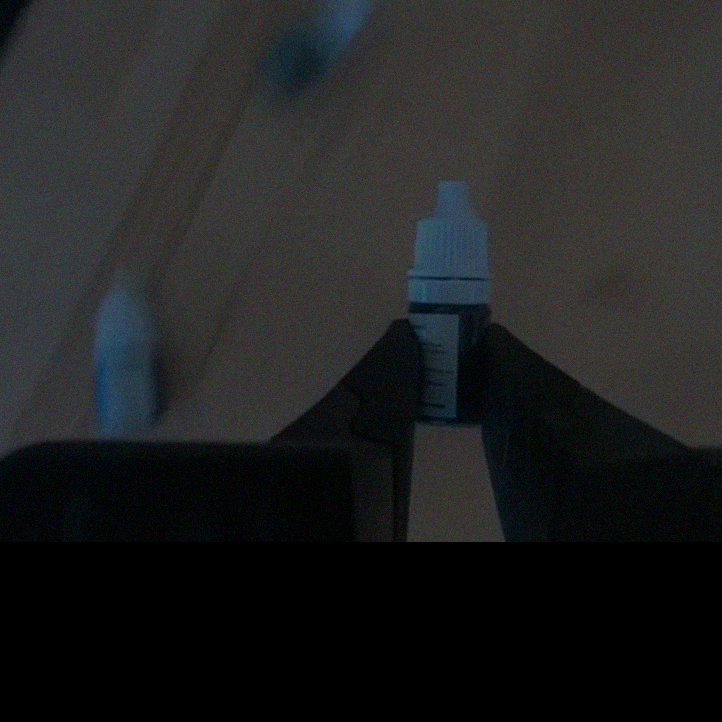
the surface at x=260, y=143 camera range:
183 mm.
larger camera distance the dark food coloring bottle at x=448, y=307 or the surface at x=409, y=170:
The surface at x=409, y=170.
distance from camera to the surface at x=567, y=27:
180 mm.
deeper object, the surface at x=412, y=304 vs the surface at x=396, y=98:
The surface at x=396, y=98.
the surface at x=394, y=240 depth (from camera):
176 mm.
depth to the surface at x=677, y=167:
172 mm.
